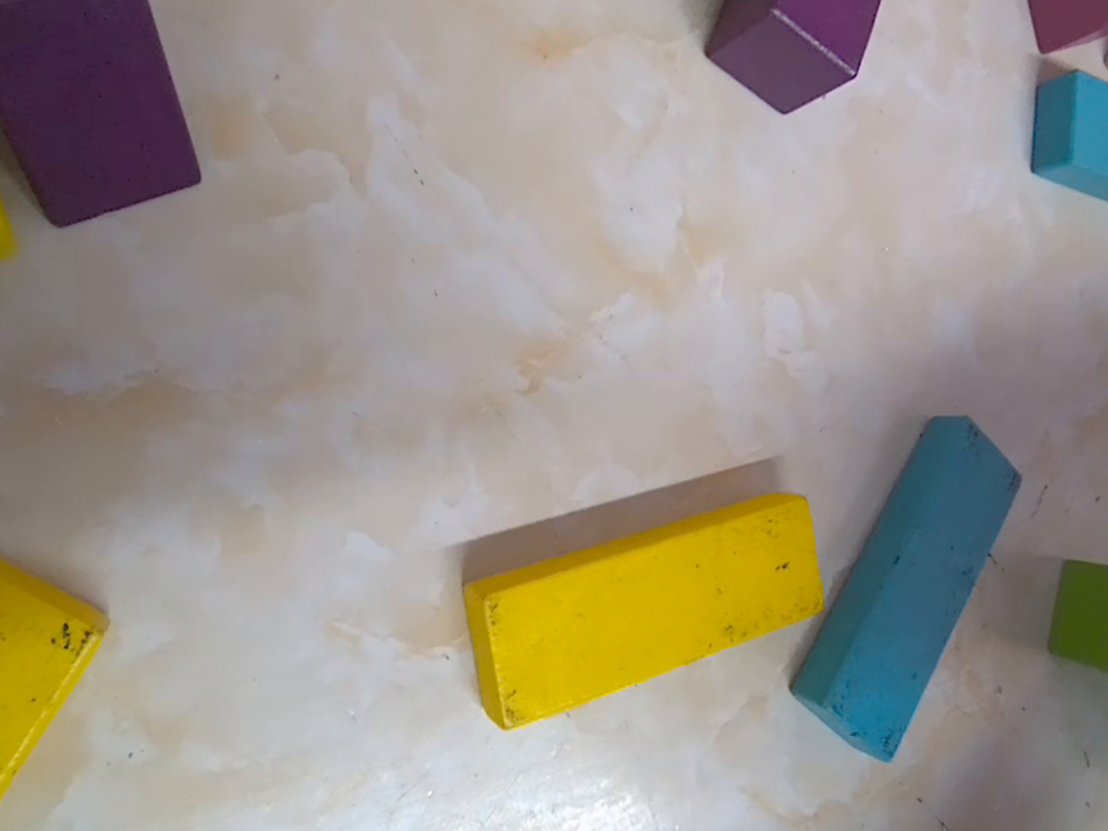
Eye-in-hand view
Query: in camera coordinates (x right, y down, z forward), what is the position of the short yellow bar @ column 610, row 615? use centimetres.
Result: (0.7, 4.4, 19.8)
